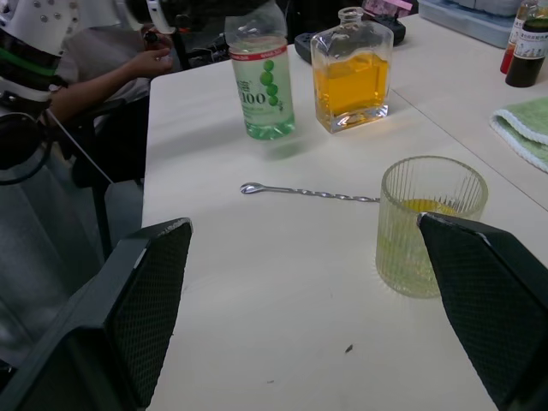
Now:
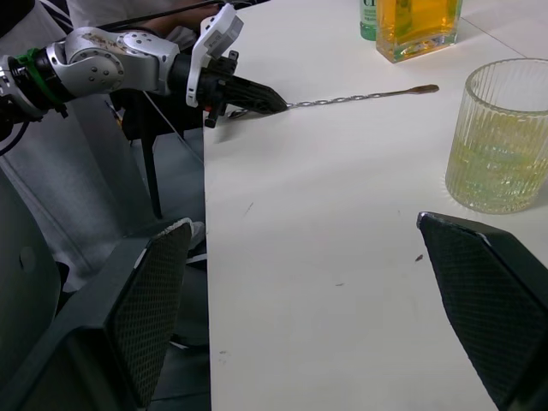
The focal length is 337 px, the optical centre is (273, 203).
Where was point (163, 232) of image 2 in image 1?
on the gripper
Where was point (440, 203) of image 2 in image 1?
[372, 284]
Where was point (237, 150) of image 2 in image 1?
hidden
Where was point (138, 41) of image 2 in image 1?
moved
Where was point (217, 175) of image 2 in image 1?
hidden
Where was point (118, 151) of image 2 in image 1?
[67, 207]
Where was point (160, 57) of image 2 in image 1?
moved
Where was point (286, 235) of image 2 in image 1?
[221, 324]
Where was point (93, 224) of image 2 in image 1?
[36, 288]
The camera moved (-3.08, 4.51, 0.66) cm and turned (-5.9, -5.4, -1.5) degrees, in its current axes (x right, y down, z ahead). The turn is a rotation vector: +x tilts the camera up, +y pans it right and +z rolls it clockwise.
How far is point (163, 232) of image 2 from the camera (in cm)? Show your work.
Same point in image 1: it moves with the camera, so can't triangulate
Estimated depth ≈ 8.3 cm
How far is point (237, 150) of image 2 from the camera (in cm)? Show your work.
Same point in image 1: hidden, so can't triangulate
Estimated depth ≈ 38.5 cm
